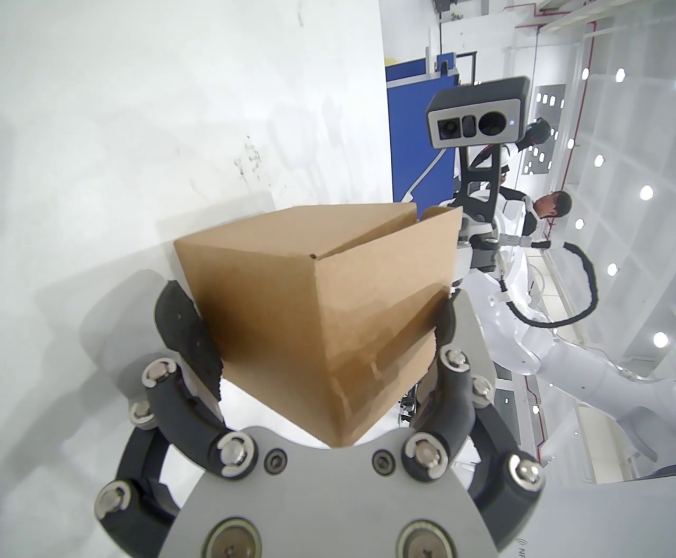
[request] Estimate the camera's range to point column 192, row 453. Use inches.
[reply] Estimated at 2.3 in.
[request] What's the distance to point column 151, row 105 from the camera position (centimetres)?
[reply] Looks like 9.5 cm.
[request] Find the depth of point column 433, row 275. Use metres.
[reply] I'd say 0.108 m.
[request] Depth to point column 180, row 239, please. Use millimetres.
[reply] It's about 107 mm away.
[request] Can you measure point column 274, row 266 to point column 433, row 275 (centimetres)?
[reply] Straight line: 6.8 cm.
